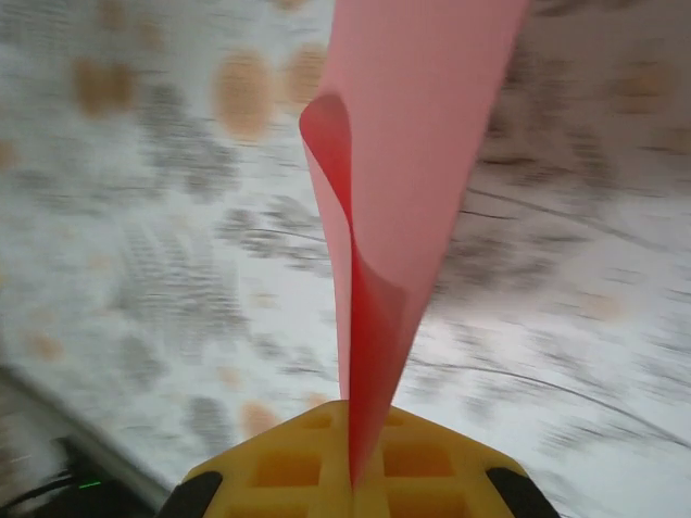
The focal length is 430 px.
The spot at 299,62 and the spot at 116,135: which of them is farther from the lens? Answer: My answer is the spot at 116,135.
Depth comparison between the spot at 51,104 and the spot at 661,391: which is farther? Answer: The spot at 51,104, I'd say.
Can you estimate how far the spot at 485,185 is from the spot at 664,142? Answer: About 5 cm.
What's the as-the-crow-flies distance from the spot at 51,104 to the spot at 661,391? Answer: Around 40 cm.
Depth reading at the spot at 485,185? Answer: It's about 15 cm away.
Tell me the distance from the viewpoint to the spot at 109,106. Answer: The camera is 27 cm from the spot at 109,106.
